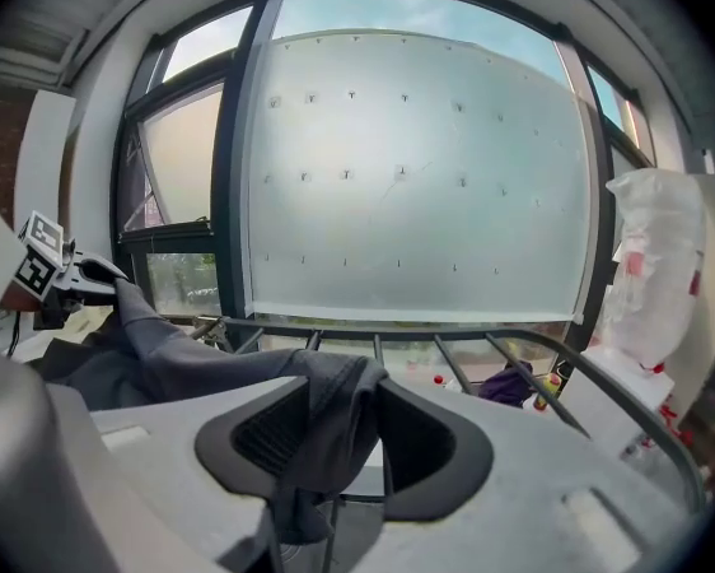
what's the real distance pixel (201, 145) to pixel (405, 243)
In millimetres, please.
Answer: My estimate is 1029 millimetres.
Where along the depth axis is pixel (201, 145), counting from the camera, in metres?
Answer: Looks like 0.612 metres.
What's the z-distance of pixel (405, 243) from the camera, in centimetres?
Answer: Around 66.8 centimetres.
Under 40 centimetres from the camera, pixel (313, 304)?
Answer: No.
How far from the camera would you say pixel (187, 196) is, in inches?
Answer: About 27.1 inches.
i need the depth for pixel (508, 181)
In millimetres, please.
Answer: It's 580 millimetres away.
